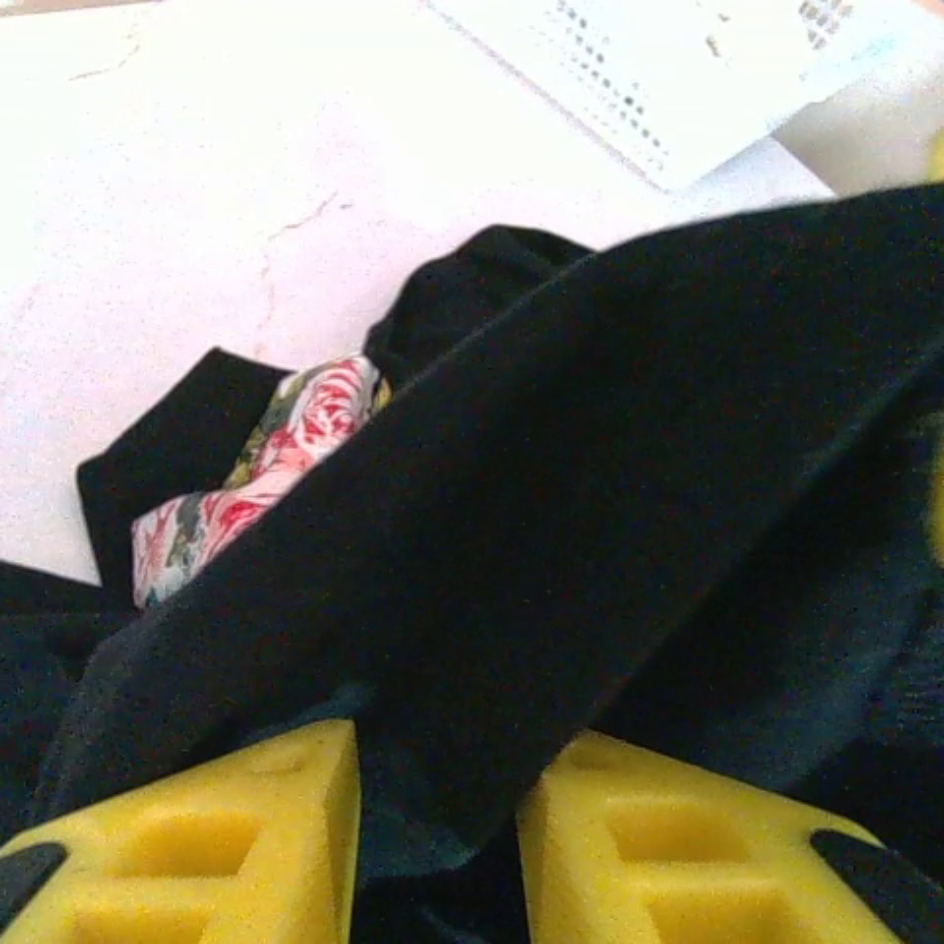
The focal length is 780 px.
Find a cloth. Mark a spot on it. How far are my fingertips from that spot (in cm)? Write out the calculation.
Where the fingertips would meet: pixel (438, 758), depth ~ 9.4 cm
Cloth: pixel (321, 404), depth ~ 28.9 cm
Ahead = object depth - fingertip depth = 28.9 - 9.4 = 19.5 cm
Right of the fingertips ~ -4.0 cm
Down from the fingertips ~ -6.0 cm
Total distance = sqrt(ahead**2 + right**2 + down**2) = sqrt(19.5**2 + (-4.0)**2 + (-6.0)**2) = 20.8 cm
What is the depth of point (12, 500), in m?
0.331
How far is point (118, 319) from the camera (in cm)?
39.3
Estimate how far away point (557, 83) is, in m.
0.581
